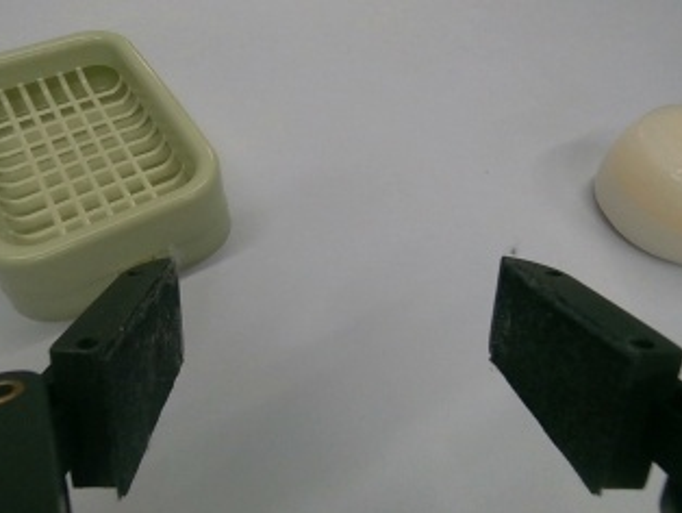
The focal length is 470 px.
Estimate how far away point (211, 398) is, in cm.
15.1
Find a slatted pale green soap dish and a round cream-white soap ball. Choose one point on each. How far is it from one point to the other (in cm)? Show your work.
Slatted pale green soap dish: at (81, 157), depth ≈ 18.8 cm
Round cream-white soap ball: at (672, 177), depth ≈ 17.2 cm
Gap in the image plane ≈ 22.5 cm
Depth gap = 18.8 − 17.2 = 1.6 cm
Distance = √(gap in the image plane² + depth gap²) = √(22.5² + 1.6²) = 22.6 cm
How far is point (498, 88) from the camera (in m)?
0.26
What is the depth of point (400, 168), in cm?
21.6
